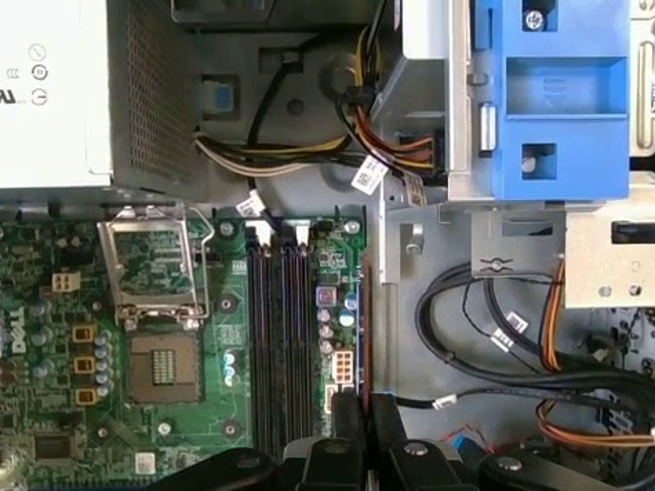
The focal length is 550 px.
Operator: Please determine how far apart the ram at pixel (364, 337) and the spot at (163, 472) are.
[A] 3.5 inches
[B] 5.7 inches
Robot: [B]
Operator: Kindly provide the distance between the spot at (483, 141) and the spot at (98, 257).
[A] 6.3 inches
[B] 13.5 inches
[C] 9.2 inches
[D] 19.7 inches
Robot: [C]
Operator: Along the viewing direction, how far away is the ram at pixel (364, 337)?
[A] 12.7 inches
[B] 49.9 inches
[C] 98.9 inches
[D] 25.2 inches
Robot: [A]
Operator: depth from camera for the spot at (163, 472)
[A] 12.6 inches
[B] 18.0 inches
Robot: [A]
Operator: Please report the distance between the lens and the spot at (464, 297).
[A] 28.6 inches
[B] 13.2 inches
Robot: [B]
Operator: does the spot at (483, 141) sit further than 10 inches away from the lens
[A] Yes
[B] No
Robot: [B]
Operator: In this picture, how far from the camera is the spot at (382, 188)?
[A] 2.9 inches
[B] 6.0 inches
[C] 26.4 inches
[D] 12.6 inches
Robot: [D]
